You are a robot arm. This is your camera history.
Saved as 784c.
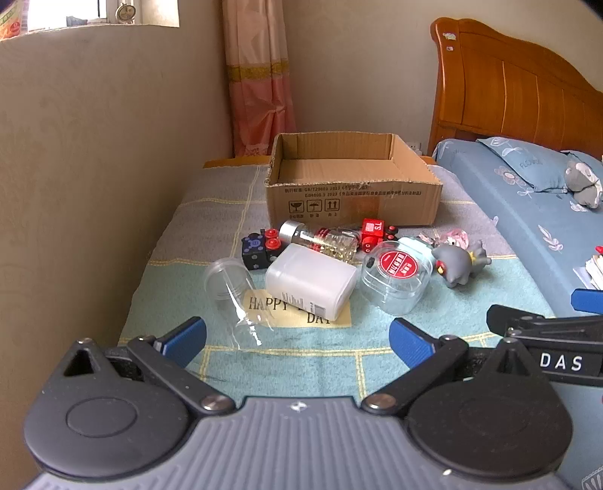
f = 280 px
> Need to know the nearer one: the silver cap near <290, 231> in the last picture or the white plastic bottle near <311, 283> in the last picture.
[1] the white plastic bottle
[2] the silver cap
[1]
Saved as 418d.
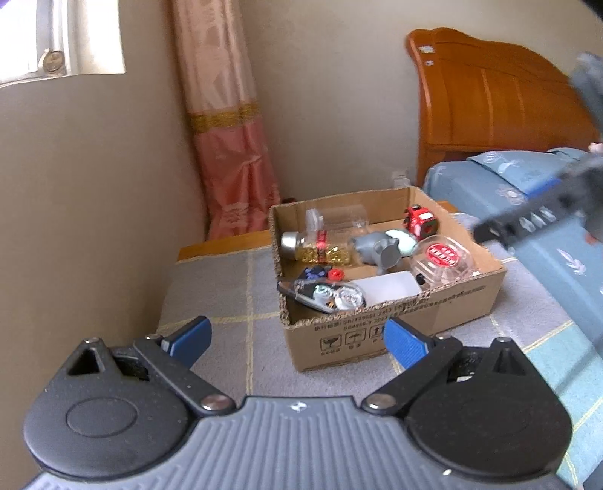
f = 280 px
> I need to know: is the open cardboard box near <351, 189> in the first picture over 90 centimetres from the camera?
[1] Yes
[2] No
[2]
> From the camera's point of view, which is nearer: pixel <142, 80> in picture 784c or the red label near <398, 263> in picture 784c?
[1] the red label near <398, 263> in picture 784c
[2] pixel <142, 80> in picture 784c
[1]
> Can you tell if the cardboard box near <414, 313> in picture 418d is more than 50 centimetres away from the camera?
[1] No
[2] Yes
[1]
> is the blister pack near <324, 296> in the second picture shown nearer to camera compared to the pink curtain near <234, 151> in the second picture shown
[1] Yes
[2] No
[1]
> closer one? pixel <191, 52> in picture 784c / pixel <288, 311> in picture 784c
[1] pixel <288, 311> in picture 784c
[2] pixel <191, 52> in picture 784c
[1]
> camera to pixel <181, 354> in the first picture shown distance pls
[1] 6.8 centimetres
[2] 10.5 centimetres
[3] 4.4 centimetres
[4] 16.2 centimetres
[2]
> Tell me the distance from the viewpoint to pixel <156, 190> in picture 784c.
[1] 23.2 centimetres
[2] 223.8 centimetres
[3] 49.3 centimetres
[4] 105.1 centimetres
[3]
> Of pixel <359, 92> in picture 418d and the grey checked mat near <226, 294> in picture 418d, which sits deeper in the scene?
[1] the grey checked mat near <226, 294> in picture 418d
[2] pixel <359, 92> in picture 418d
[2]
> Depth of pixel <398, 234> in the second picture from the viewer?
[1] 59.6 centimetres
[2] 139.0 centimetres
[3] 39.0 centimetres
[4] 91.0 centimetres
[3]
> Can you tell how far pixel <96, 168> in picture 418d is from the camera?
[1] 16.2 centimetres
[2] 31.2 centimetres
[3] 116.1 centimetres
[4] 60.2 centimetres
[2]
